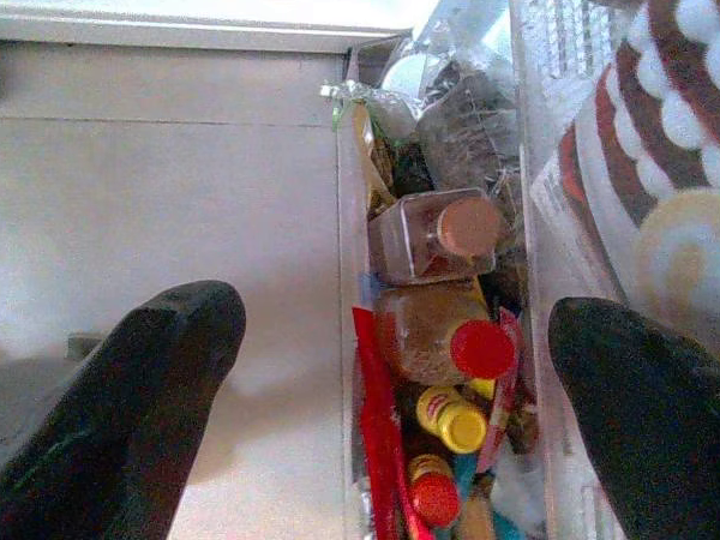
In camera coordinates, pixel (341, 531) has a depth of 25 in.
In camera coordinates, pixel (279, 457) has a depth of 25 in.
In camera coordinates, pixel (70, 55) has a depth of 23 in.
In camera coordinates, pixel (225, 199) has a depth of 25 in.
In camera coordinates, pixel (268, 455) has a depth of 25 in.
In camera coordinates, pixel (60, 291) has a depth of 23 in.
